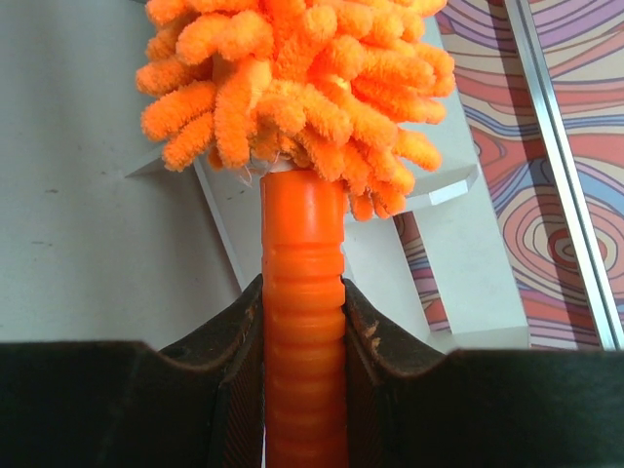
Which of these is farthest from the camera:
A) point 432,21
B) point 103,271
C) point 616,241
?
point 616,241

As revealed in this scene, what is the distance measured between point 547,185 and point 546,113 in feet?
0.371

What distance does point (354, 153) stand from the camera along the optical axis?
98mm

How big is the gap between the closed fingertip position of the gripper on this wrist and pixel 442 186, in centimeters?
20.2

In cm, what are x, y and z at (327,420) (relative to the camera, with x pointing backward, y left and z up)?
(-10.1, -0.4, -4.8)

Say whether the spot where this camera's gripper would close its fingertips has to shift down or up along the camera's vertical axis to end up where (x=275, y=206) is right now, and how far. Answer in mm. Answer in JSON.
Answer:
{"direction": "up", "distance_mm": 26}

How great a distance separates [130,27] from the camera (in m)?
0.524

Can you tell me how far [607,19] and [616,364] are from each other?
2.377 feet

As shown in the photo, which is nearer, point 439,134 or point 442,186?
point 442,186

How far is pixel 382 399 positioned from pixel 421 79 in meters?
0.072

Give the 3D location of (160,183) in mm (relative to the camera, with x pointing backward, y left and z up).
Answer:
(-503, 197, 71)

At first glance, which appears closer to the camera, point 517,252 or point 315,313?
point 315,313

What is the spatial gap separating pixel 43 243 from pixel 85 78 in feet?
0.682

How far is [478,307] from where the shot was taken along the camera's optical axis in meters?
0.441

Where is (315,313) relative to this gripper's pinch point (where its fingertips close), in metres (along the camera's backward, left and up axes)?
(0.047, -0.003, -0.003)

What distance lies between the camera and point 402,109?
0.100m

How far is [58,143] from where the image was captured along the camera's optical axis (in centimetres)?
40.6

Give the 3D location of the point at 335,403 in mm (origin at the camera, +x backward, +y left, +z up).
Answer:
(-103, -7, -44)

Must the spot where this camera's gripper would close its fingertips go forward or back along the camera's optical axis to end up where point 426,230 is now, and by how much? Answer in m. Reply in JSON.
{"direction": "forward", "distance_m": 0.297}

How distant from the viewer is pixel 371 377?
0.066m

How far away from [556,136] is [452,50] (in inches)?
8.85

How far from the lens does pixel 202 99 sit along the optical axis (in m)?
0.088

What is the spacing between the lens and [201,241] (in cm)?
53.8

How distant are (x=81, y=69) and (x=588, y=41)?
2.268ft

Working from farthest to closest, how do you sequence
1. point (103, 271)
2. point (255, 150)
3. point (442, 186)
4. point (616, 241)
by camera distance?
point (616, 241) → point (103, 271) → point (442, 186) → point (255, 150)

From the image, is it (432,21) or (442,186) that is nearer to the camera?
(442,186)

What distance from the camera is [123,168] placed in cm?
46.4
